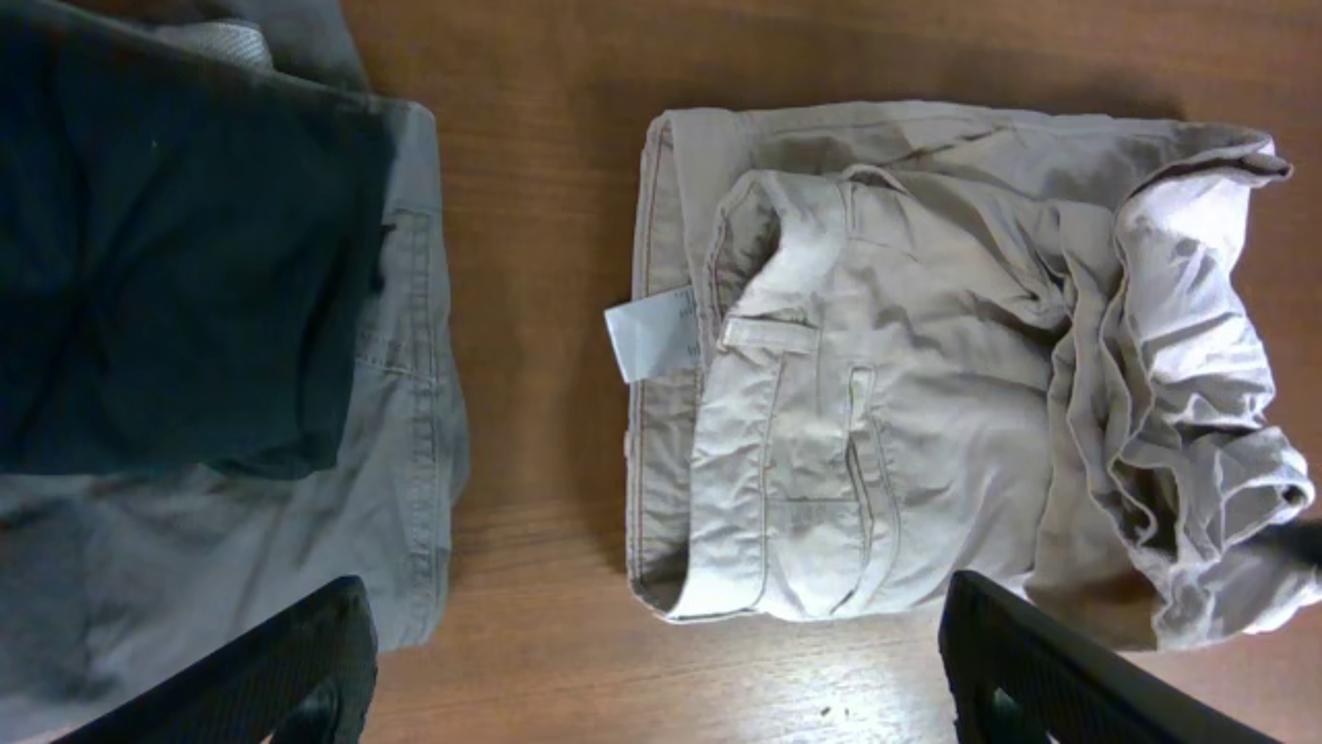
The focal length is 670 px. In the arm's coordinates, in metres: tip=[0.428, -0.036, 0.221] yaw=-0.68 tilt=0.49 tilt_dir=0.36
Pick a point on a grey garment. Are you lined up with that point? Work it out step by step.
Grey garment: at (149, 561)
Going straight down, the gripper lands at: (532, 426)
Error right in the image ~ -0.133 m
Error up in the image ~ -0.037 m
Image right, in the arm's axes = (cos(yaw), sin(yaw)) = (cos(-0.68), sin(-0.68)) = (0.778, -0.629)
Image up, in the arm's axes = (-sin(yaw), cos(yaw)) = (0.629, 0.778)
Move = error right * image right + error up * image up = -0.133 * (0.778, -0.629) + (-0.037) * (0.629, 0.778) = (-0.127, 0.055) m
Target = tip + move = (0.428, -0.036) + (-0.127, 0.055) = (0.301, 0.019) m
Length of the move = sqrt((-0.127)**2 + 0.055**2) = 0.138 m
Lined up (within 0.02 m)? 0.138 >= 0.02, so no
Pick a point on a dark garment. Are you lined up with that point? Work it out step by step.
Dark garment: at (195, 176)
Going straight down, the gripper lands at: (532, 426)
Error right in the image ~ -0.110 m
Error up in the image ~ 0.090 m
Image right, in the arm's axes = (cos(yaw), sin(yaw)) = (cos(-0.68), sin(-0.68)) = (0.778, -0.629)
Image up, in the arm's axes = (-sin(yaw), cos(yaw)) = (0.629, 0.778)
Move = error right * image right + error up * image up = -0.110 * (0.778, -0.629) + 0.090 * (0.629, 0.778) = (-0.029, 0.139) m
Target = tip + move = (0.428, -0.036) + (-0.029, 0.139) = (0.399, 0.103) m
Length of the move = sqrt((-0.029)**2 + 0.139**2) = 0.142 m
Lined up (within 0.02 m)? 0.142 >= 0.02, so no
